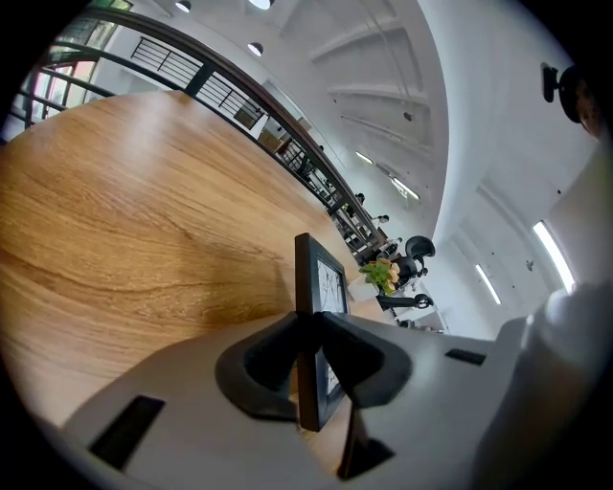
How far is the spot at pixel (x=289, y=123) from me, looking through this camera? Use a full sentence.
The distance from the camera to the spot at pixel (x=289, y=123) is 63.4 cm.
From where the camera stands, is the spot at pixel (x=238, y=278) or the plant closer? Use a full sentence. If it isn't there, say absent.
Between the spot at pixel (x=238, y=278) and the plant, the one that comes first in depth is the spot at pixel (x=238, y=278).
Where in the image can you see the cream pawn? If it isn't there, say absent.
absent
